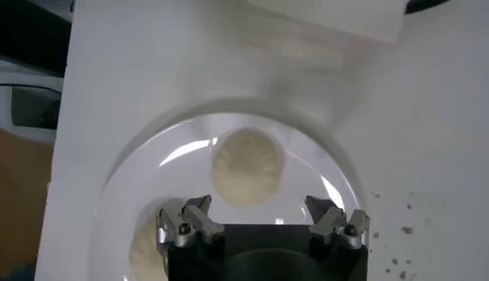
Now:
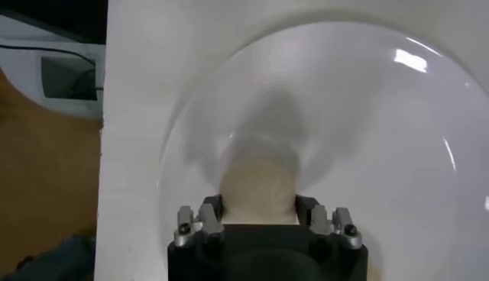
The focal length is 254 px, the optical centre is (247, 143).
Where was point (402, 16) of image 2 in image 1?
[291, 103]
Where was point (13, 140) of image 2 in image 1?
out of view
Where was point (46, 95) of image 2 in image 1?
[13, 123]
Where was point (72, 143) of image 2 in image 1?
[38, 168]
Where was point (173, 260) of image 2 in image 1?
on the gripper
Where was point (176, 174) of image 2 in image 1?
[108, 221]
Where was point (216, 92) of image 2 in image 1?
[143, 158]
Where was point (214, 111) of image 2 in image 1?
[141, 172]
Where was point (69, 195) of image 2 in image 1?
[29, 220]
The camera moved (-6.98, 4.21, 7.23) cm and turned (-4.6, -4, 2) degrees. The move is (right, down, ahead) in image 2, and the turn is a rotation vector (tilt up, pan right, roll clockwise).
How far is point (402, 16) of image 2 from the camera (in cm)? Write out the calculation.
Same point in image 1: (291, 103)
Lens distortion: small
Corrected for the turn = (291, 103) rotated by (4.6, 4, -2) degrees = (309, 79)
Shift in x = 309 - 402 = -93 px
Pixels from centre = 309 - 247 = 62 px
Depth = (focal length * move right - pixels from centre * move ahead) / shift = (254 * (-6.98) - 62 * 7.23) / (-93) = (-1772.92 - 448.26) / (-93) = -2221.18 / (-93) = 23.9 cm
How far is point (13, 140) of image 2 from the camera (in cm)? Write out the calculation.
Same point in image 1: out of view, so can't triangulate
Estimated depth ≈ 102.6 cm
